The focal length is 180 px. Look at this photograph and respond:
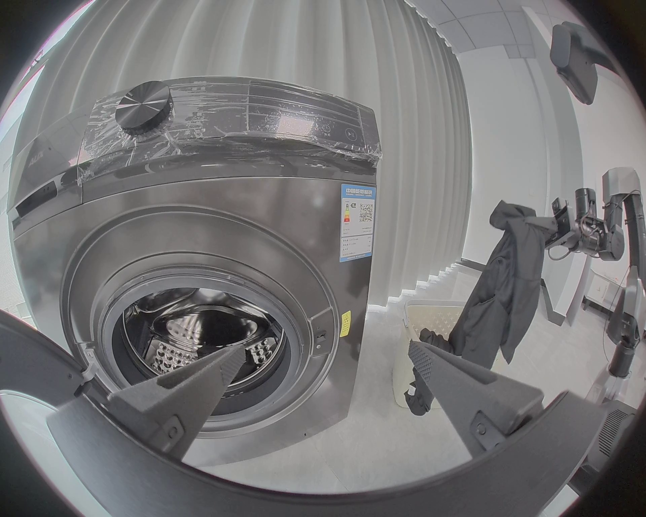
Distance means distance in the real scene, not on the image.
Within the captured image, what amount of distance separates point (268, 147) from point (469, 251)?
245.3 centimetres

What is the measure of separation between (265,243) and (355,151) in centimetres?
15.9

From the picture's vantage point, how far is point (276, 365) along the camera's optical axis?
32.4 cm

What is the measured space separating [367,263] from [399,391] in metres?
0.548

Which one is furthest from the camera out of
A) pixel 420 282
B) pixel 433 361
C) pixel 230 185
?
pixel 420 282

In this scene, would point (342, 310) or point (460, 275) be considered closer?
point (342, 310)

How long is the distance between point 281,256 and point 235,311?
383 millimetres

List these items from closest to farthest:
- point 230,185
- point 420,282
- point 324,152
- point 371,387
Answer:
1. point 230,185
2. point 324,152
3. point 371,387
4. point 420,282

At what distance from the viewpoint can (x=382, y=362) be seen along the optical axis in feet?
2.302

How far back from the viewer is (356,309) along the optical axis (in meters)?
0.298

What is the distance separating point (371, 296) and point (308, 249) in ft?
3.145

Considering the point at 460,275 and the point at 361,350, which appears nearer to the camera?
the point at 361,350

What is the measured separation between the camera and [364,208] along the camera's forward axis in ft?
0.803

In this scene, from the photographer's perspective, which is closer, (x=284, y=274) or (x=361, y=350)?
(x=284, y=274)

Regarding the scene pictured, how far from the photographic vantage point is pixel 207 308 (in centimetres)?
43.6

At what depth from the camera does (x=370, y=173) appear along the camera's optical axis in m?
0.233

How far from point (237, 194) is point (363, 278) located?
22.1 centimetres

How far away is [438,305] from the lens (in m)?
0.574

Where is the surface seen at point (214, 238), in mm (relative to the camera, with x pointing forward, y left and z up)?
(169, 117, 21)

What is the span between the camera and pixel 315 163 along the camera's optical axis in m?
0.189

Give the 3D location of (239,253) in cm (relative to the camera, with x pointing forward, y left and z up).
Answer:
(18.7, 9.6, 0.5)

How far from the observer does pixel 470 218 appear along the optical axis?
1.660m

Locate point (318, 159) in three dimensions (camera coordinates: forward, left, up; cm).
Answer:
(18.7, 0.5, 11.6)
